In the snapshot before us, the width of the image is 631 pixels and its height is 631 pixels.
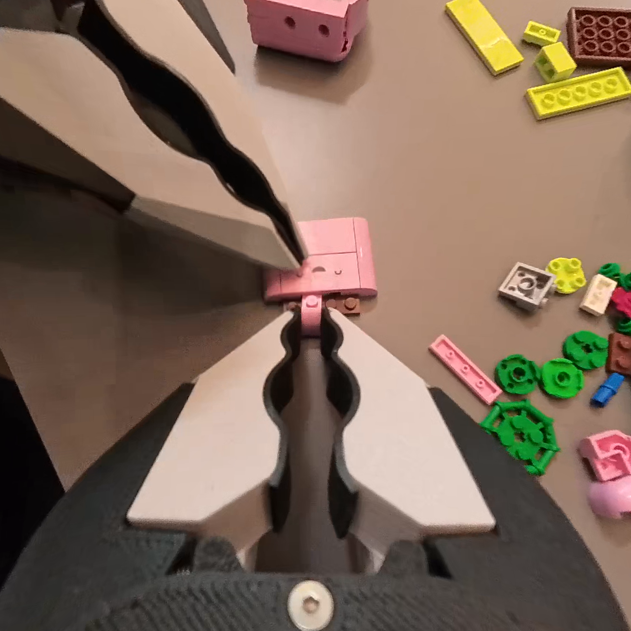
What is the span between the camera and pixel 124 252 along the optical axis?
169mm

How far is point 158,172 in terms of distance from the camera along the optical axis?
0.11m

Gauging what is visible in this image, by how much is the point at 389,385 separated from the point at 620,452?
0.342 feet

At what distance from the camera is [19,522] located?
0.14 metres

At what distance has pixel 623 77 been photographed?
0.19 m

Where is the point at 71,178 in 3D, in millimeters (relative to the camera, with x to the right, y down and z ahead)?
(-61, -34, 97)

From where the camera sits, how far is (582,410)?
5.77 inches

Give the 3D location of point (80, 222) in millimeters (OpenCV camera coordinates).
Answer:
(-107, -41, 173)

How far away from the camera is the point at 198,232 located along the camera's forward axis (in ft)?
0.40

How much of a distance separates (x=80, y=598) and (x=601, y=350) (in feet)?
0.59

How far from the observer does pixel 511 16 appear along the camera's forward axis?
21.0 cm

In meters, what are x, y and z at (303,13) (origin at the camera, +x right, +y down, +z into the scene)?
(-0.006, -0.132, 0.178)

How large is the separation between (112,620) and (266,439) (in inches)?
1.50

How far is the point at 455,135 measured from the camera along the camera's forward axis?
188 millimetres

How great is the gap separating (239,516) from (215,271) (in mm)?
120

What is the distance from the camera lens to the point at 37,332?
0.517 feet
